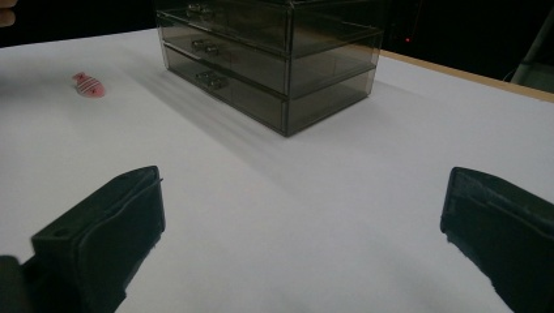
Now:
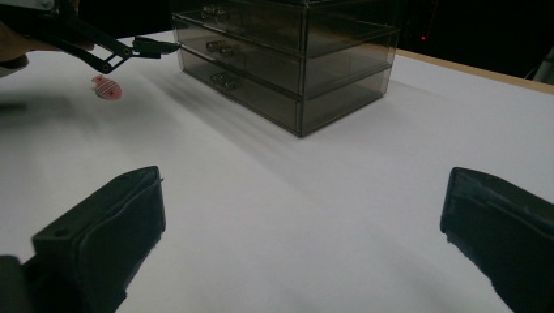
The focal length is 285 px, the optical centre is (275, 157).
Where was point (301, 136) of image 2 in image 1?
[287, 135]
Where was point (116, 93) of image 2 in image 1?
[99, 91]
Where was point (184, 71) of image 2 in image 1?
[169, 69]
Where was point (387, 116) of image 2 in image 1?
[371, 116]
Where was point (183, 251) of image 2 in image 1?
[167, 251]
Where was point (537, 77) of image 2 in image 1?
[514, 80]
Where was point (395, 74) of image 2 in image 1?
[379, 75]
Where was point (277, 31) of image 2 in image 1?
[263, 31]
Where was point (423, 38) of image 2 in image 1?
[408, 40]
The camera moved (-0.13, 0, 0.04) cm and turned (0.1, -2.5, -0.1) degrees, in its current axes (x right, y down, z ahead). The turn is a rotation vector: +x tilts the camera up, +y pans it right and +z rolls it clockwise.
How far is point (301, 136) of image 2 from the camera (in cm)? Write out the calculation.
Match in image 1: (287, 135)
Lens distortion: small
Corrected for the turn = (287, 135) rotated by (-0.1, 2.5, 0.1) degrees = (300, 135)
Disparity in x = 300 − 301 = -1 px, too small to triangulate
Depth by eye ≈ 24.5 cm
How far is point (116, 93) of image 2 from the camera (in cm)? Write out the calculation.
Match in image 1: (99, 91)
Lens distortion: small
Corrected for the turn = (99, 91) rotated by (-0.1, 2.5, 0.1) degrees = (116, 93)
Disparity in x = 116 − 116 = 0 px, too small to triangulate
Depth by eye ≈ 32.1 cm
